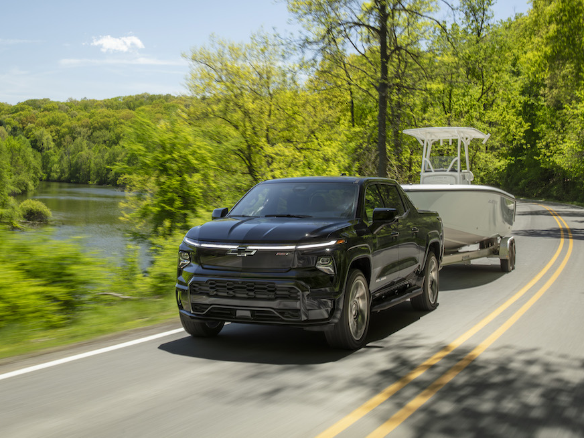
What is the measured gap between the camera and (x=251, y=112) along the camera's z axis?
17.1 m

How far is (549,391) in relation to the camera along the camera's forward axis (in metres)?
5.02

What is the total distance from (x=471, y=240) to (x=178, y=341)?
7003 mm

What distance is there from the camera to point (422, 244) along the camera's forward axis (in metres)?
8.60

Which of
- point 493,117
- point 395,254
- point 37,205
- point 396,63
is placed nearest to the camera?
point 395,254

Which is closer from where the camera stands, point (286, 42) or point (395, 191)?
point (395, 191)

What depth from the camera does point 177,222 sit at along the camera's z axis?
12.7 m

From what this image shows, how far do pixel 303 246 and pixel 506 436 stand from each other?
257 cm

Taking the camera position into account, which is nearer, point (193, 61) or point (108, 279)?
point (108, 279)

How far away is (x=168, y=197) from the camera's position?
1263 centimetres

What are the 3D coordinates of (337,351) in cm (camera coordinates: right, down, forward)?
(47, 137, 634)

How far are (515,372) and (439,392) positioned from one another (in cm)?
103

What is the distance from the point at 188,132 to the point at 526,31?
110 feet

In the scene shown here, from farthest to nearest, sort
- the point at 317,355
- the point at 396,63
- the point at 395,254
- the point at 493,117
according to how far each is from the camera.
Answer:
1. the point at 493,117
2. the point at 396,63
3. the point at 395,254
4. the point at 317,355

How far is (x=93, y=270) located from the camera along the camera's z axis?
26.8 feet

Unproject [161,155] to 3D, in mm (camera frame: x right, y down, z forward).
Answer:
(-2676, -1294, 12591)

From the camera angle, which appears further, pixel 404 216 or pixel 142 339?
pixel 404 216

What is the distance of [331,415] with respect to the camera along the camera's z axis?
442cm

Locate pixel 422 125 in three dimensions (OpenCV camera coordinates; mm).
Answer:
(6408, -4596, 30058)

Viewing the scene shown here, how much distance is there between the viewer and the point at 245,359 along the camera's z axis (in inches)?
236

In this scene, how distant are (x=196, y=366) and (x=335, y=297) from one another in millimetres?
1454

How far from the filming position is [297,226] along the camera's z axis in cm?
622

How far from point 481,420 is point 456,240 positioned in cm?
767
